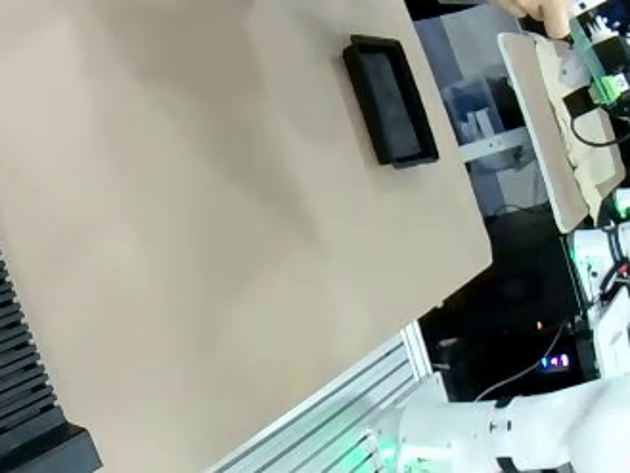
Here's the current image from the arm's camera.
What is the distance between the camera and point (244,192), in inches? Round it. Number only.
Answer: 28
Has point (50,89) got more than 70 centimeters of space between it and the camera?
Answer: No.
